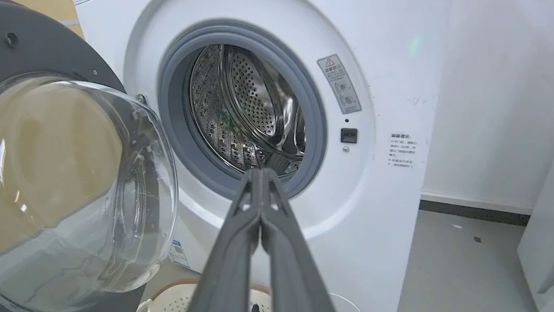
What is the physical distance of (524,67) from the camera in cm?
64.8

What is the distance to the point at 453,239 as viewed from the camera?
810mm

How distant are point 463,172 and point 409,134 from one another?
635mm

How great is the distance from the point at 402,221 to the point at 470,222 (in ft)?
2.14

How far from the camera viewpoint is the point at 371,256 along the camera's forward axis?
17.48 inches

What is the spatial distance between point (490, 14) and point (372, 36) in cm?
55.0

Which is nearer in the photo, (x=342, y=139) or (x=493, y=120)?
(x=342, y=139)

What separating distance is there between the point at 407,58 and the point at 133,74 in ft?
1.55

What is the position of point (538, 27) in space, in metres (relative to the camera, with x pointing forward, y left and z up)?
(0.604, -0.591, 0.290)

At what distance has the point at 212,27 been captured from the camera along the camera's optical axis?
1.270ft

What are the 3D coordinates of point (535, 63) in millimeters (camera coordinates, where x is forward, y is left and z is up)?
(635, -608, 219)

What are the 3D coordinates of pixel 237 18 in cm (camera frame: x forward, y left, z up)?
(36.8, 5.7, 19.6)

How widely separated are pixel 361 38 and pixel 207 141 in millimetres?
422

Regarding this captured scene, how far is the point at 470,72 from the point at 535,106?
0.17 m

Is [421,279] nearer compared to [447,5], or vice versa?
[447,5]

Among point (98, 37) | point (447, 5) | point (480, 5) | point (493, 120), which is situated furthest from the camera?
point (493, 120)

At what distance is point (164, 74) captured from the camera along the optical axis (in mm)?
466

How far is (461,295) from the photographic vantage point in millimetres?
650

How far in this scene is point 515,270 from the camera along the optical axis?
2.273 ft

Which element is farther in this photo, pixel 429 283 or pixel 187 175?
pixel 429 283

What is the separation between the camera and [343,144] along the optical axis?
391 millimetres

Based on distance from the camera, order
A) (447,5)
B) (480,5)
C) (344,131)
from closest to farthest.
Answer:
(447,5) < (344,131) < (480,5)

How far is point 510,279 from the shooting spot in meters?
0.67
